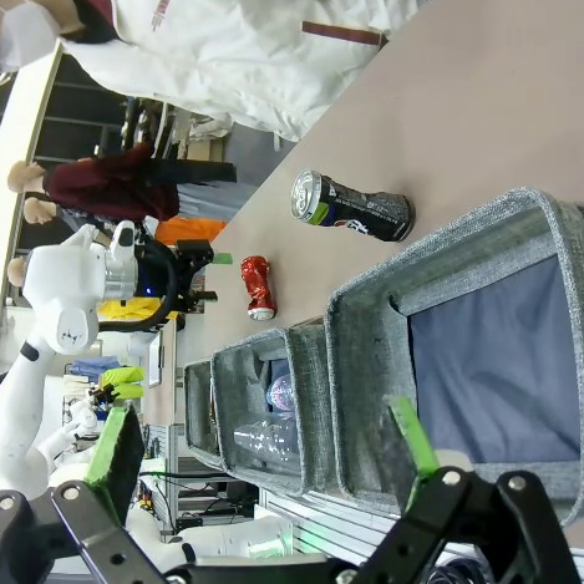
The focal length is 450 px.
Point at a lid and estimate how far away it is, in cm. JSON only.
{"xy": [306, 186], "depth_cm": 46.3}
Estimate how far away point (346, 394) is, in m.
0.463
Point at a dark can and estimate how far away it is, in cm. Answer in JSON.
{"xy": [324, 203], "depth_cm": 44.8}
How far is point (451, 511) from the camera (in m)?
0.085
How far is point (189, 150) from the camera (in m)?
4.214
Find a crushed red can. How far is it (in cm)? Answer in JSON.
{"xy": [263, 309], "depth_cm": 82.7}
